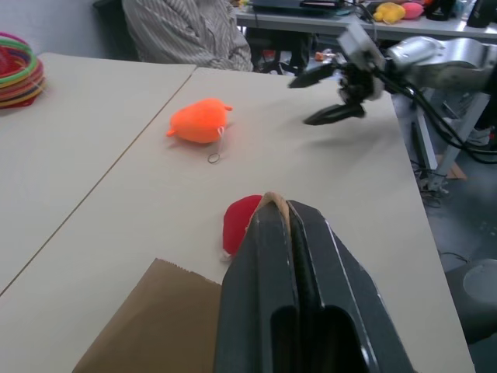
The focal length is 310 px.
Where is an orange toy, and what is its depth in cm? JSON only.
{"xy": [197, 123], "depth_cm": 43.0}
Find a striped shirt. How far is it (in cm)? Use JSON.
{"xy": [173, 31], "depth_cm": 94.2}
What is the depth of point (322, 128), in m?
0.496
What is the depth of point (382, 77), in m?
0.409
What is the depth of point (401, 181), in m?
0.404
